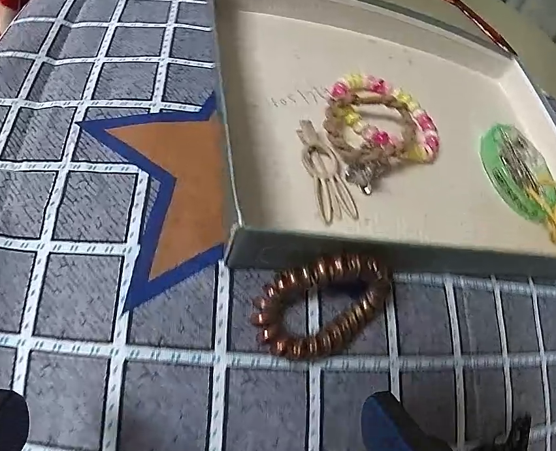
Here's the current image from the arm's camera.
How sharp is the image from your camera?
The image is somewhat soft, with fine details a little blurred.
Point (379,22) vs point (106,220), which is nearer the lens?
Point (106,220)
Can you tell if the grey checked cloth seen at (60,288) is more than 63 millimeters away from the camera? Answer yes or no.
Yes
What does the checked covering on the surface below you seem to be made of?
It seems to be made of woven or printed fabric.
Less than 100 millimeters from the camera: is that where the shallow grey tray seen at (419,260) is? Answer yes or no.
No
Depth of point (460,119) from the viewer? Answer in mm.
About 275 millimeters
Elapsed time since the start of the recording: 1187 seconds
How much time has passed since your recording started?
1187 seconds
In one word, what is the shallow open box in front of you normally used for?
Storage
